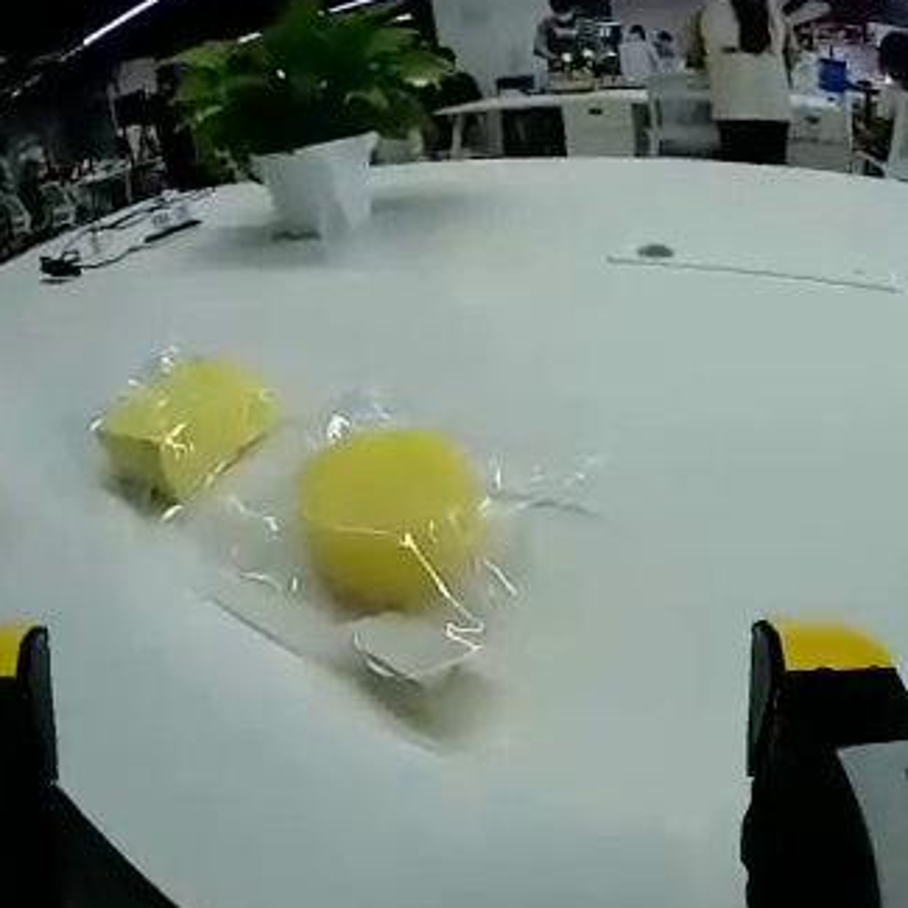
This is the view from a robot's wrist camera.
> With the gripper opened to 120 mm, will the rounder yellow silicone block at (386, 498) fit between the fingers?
Yes
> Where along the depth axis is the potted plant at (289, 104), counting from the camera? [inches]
27 in
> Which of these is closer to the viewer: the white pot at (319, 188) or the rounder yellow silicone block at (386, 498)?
The rounder yellow silicone block
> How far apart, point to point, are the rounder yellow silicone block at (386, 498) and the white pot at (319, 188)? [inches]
24 in
